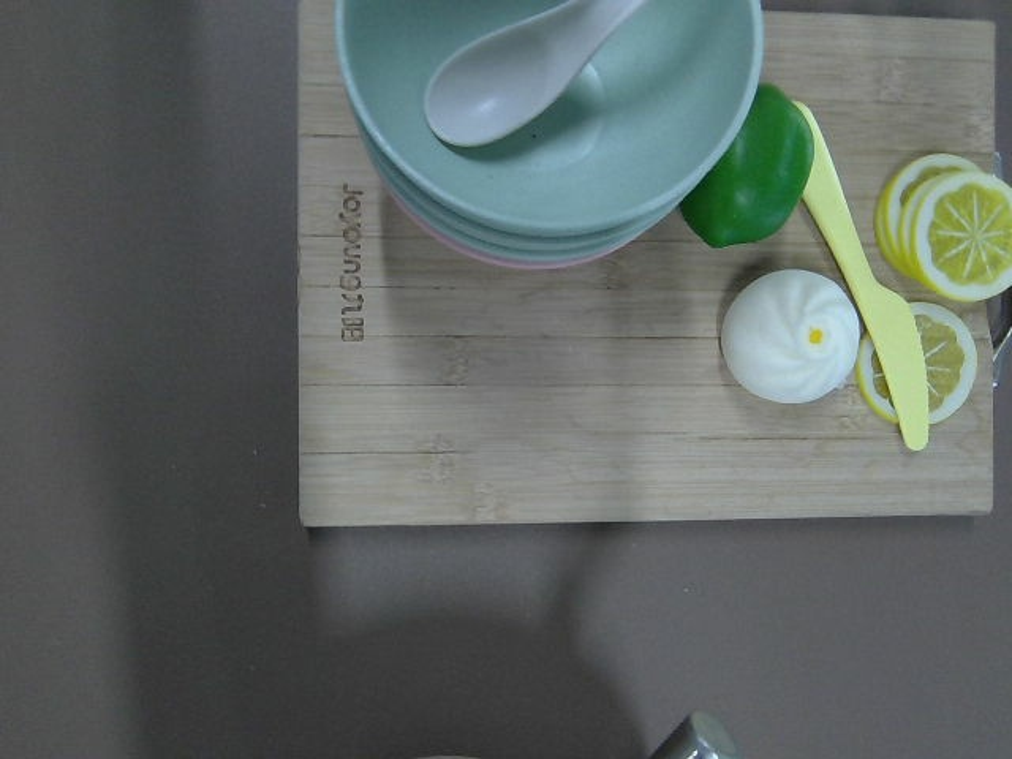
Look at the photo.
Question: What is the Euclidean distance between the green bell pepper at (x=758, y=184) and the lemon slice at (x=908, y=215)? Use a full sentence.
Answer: The distance of the green bell pepper at (x=758, y=184) from the lemon slice at (x=908, y=215) is about 9.4 cm.

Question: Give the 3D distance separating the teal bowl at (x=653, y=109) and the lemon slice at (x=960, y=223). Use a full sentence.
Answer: The 3D distance between the teal bowl at (x=653, y=109) and the lemon slice at (x=960, y=223) comes to 17.0 cm.

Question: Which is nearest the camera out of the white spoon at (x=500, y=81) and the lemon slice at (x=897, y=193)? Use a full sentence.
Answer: When the white spoon at (x=500, y=81) and the lemon slice at (x=897, y=193) are compared by distance to the camera, the closer is the white spoon.

